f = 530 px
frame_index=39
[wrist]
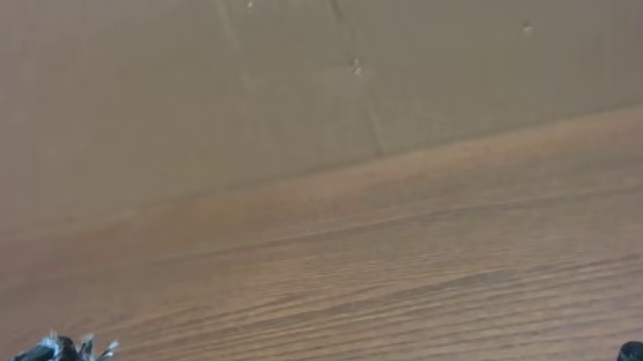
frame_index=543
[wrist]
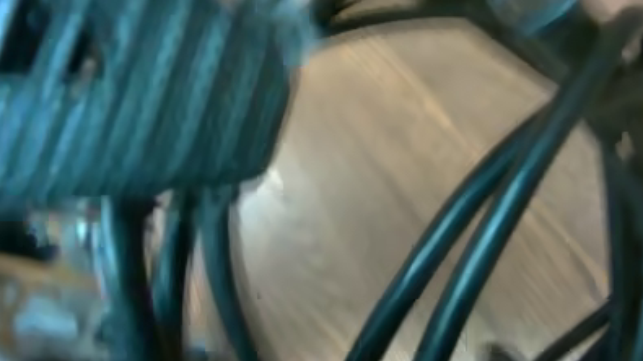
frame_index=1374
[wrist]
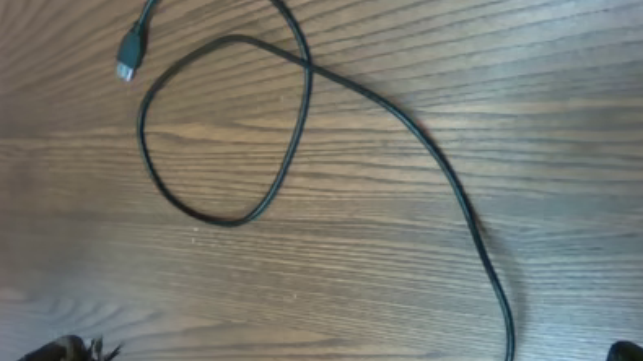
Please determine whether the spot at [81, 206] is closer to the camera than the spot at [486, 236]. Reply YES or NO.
NO

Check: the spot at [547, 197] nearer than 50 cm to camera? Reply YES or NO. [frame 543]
YES

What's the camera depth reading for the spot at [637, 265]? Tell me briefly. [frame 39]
Looks like 34.5 cm.

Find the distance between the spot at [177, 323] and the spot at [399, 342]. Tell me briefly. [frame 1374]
20.7 cm

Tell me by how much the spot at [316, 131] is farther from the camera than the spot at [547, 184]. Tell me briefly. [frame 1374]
By about 6.4 cm.

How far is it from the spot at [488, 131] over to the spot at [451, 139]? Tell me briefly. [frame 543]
I'd say 3.2 cm.

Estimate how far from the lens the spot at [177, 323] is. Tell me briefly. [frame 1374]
Looks like 46.8 cm.

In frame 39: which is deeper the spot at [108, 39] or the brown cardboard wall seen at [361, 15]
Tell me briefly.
Probably the spot at [108, 39].

